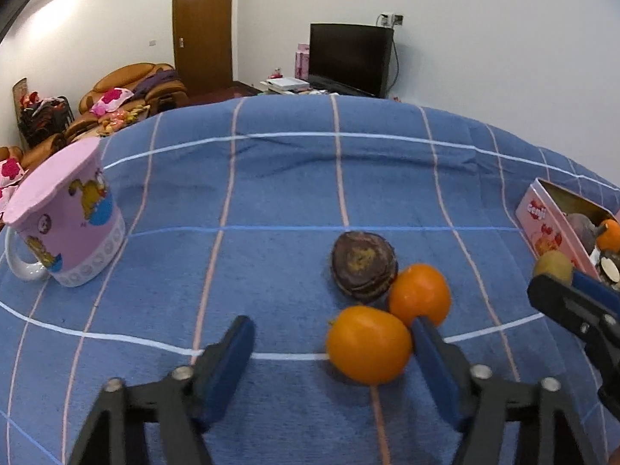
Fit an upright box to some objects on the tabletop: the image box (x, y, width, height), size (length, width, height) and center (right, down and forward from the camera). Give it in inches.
1. dark brown round object: [331, 231, 67, 72], [1.4, 1.4, 0.9], [1.1, 0.9, 5.7] in

